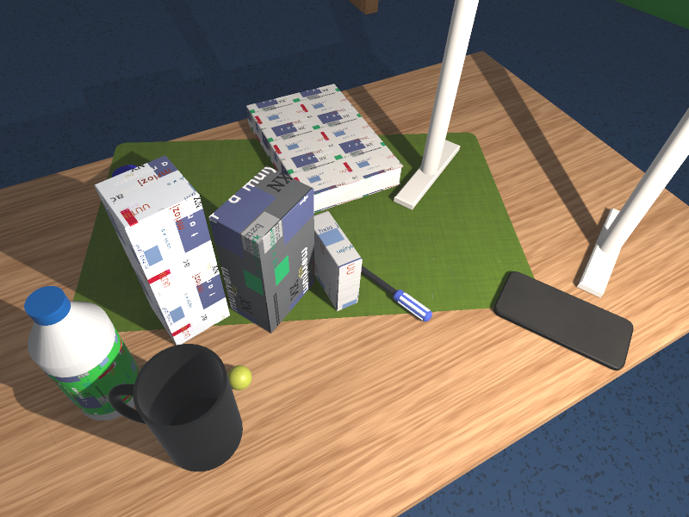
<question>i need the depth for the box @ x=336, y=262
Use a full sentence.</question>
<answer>Relative to the camera, the box @ x=336, y=262 sits at a depth of 54.6 centimeters.</answer>
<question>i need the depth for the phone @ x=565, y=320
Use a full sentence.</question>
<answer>Relative to the camera, the phone @ x=565, y=320 sits at a depth of 60.3 centimeters.</answer>
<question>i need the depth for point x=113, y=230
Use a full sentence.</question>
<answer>Relative to the camera, point x=113, y=230 sits at a depth of 67.3 centimeters.</answer>
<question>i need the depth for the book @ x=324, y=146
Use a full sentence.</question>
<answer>Relative to the camera, the book @ x=324, y=146 sits at a depth of 74.4 centimeters.</answer>
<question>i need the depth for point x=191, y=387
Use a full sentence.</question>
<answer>Relative to the camera, point x=191, y=387 sits at a depth of 50.4 centimeters.</answer>
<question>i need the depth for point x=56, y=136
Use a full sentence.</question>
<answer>Relative to the camera, point x=56, y=136 sits at a depth of 177.7 centimeters.</answer>
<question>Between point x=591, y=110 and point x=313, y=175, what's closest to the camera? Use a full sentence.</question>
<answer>Out of point x=591, y=110 and point x=313, y=175, closest to the camera is point x=313, y=175.</answer>
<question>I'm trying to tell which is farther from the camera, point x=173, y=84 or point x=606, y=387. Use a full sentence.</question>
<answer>Between point x=173, y=84 and point x=606, y=387, the object deeper in the scene is point x=173, y=84.</answer>
